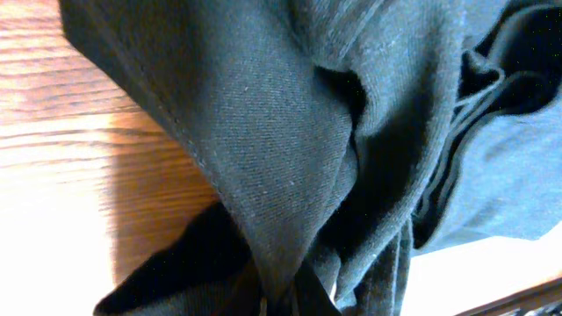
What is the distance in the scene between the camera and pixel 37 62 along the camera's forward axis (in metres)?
0.113

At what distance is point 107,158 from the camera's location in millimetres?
143

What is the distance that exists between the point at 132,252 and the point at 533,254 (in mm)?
466

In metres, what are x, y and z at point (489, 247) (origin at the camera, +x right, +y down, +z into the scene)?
(0.236, 0.102, 0.321)

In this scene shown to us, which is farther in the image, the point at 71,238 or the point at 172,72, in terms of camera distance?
the point at 71,238

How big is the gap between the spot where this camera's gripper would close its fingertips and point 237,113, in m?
0.054

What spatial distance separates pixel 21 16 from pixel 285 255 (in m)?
0.128

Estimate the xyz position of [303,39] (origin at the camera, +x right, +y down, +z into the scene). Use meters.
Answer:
(0.010, -0.054, 0.129)

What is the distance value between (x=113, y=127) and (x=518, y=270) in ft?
1.653

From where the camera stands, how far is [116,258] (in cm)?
18.1

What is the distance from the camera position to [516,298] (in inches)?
17.43

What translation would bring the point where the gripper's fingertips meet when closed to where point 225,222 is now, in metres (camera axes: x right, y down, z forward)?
(-0.036, 0.008, 0.092)

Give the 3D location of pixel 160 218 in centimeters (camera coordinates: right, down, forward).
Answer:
(-7.4, 3.6, 17.3)

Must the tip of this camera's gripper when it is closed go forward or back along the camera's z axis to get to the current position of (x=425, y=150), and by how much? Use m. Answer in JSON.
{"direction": "forward", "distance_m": 0.043}

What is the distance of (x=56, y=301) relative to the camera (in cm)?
18.8

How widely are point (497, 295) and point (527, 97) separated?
0.352 meters

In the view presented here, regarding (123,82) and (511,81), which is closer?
(123,82)

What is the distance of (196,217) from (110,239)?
0.052m

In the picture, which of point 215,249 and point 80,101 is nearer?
point 80,101

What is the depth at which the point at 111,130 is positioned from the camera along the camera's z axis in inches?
5.35

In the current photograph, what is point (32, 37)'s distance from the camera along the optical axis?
108 millimetres

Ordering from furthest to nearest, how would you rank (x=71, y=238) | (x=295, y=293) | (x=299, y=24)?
(x=71, y=238)
(x=299, y=24)
(x=295, y=293)

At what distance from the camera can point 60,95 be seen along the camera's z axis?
121 millimetres

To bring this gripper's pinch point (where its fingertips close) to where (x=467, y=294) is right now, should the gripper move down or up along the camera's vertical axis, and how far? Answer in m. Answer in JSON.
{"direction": "down", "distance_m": 0.149}

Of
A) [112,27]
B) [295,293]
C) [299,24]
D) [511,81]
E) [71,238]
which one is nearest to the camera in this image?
[295,293]

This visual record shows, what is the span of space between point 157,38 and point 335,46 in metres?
0.075

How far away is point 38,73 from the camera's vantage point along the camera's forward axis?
4.53 inches
